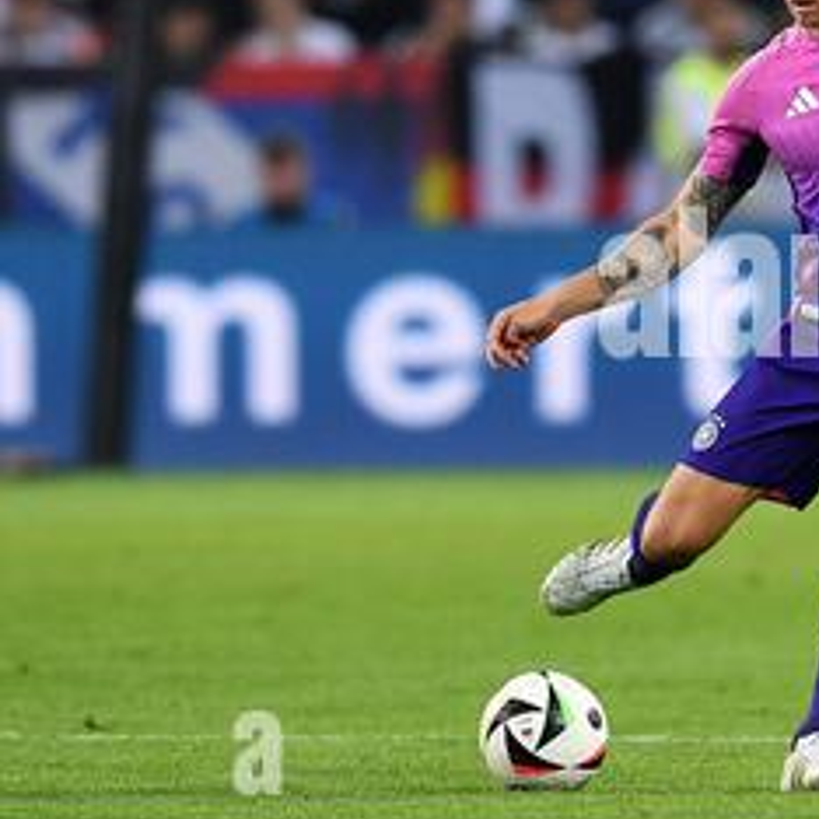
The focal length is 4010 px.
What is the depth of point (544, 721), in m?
9.641
